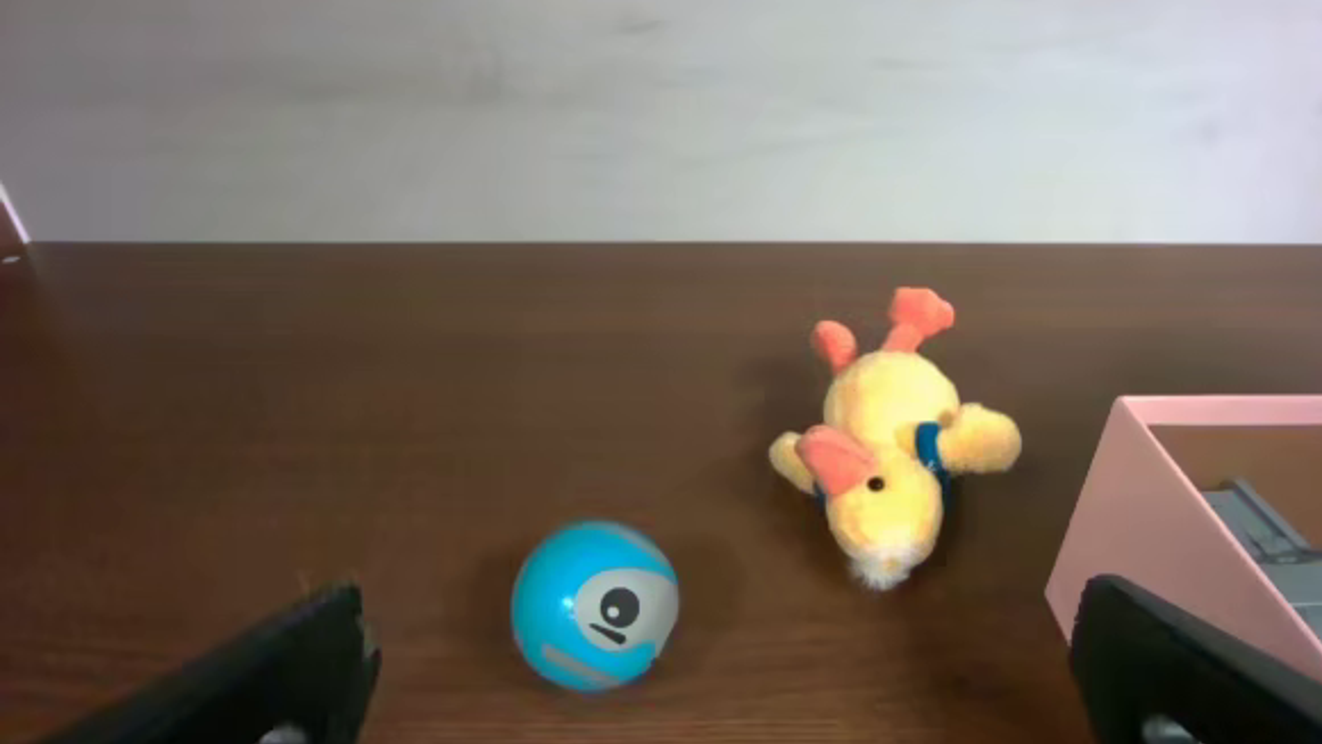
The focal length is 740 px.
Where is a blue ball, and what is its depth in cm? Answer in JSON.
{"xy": [595, 597], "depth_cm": 24.0}
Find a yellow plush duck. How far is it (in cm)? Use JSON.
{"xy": [902, 437], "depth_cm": 32.7}
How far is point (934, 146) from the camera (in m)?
0.59
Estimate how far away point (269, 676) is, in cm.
7.5
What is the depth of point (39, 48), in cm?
52.3
